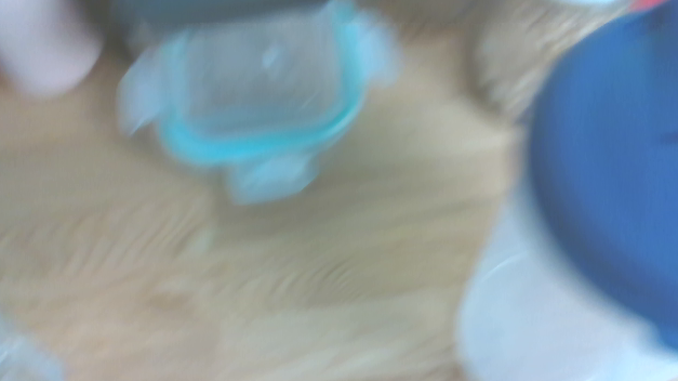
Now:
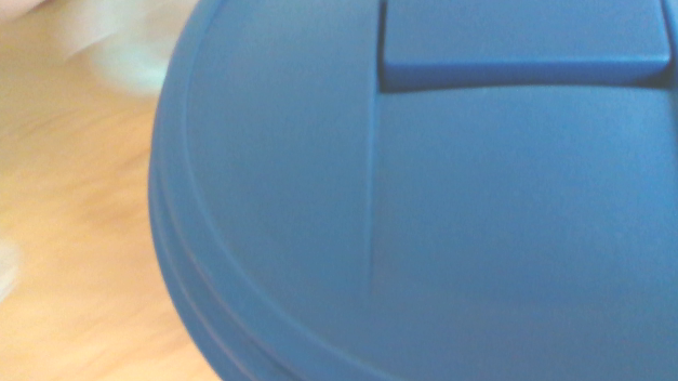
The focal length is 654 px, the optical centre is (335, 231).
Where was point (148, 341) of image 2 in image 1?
out of view
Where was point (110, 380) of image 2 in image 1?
out of view
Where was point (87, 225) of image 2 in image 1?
[162, 304]
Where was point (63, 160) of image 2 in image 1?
[129, 242]
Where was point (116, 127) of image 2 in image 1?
[176, 203]
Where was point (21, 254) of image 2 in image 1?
[101, 340]
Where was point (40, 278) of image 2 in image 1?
[123, 362]
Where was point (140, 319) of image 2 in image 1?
out of view
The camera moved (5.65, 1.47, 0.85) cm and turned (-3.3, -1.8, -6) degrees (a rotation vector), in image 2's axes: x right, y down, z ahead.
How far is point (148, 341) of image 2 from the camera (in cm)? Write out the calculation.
Match in image 1: out of view, so can't triangulate
Depth by eye ≈ 39.4 cm
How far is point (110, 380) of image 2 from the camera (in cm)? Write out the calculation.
Match in image 1: out of view, so can't triangulate
Depth by eye ≈ 38.3 cm
